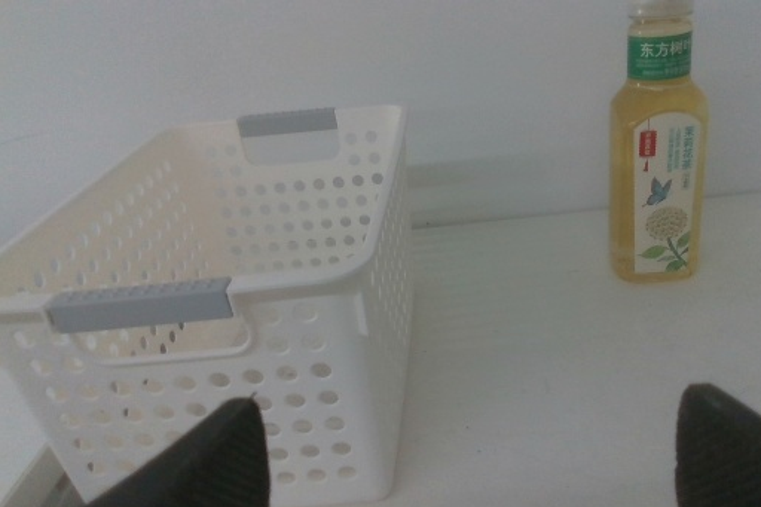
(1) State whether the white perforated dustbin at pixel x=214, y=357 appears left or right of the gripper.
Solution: left
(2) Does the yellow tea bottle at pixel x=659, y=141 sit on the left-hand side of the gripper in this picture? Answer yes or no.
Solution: No
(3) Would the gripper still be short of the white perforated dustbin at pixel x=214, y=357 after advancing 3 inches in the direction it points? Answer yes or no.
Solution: Yes
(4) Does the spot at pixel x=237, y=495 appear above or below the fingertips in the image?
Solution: Below
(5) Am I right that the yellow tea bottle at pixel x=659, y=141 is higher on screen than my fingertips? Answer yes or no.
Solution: Yes
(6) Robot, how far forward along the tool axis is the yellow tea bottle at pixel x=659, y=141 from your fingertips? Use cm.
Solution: 34.1
